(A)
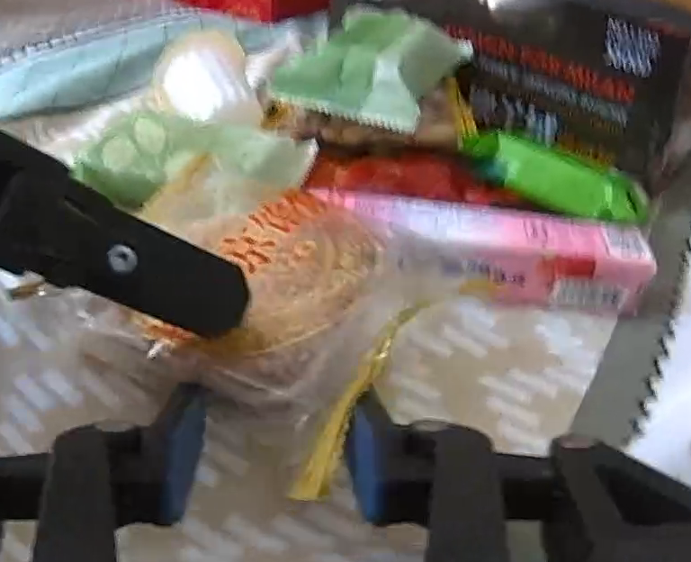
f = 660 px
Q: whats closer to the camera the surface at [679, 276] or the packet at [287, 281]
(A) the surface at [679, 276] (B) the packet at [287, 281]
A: (B) the packet at [287, 281]
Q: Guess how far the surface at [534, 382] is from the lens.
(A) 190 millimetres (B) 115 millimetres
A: (A) 190 millimetres
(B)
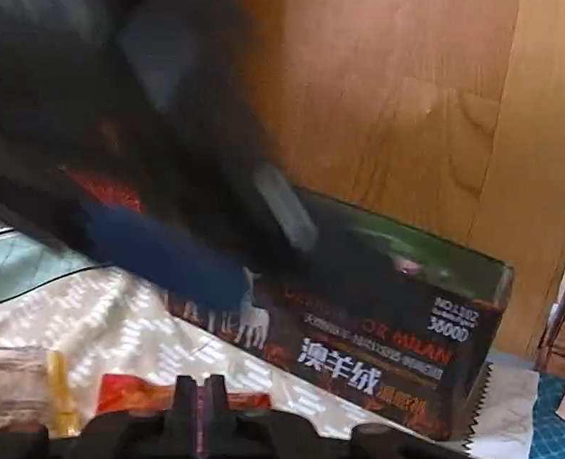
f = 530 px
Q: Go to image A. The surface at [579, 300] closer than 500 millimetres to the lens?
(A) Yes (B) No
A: (A) Yes
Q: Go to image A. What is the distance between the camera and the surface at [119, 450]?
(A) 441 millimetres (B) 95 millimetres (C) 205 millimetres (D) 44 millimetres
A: (B) 95 millimetres
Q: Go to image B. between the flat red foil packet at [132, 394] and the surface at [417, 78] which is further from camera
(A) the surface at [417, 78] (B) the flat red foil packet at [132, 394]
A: (A) the surface at [417, 78]
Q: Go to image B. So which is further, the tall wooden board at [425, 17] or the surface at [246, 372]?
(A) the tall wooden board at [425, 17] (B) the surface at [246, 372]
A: (A) the tall wooden board at [425, 17]
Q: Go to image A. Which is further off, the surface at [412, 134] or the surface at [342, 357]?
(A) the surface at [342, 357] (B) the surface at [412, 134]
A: (B) the surface at [412, 134]
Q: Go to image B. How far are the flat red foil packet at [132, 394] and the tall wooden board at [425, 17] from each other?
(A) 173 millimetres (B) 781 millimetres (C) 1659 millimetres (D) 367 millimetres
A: (D) 367 millimetres
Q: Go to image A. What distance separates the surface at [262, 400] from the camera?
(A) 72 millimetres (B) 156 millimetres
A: (B) 156 millimetres
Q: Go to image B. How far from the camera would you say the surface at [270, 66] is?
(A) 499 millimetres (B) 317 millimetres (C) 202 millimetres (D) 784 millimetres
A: (A) 499 millimetres
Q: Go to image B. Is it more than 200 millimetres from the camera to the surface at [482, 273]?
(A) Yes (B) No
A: (A) Yes
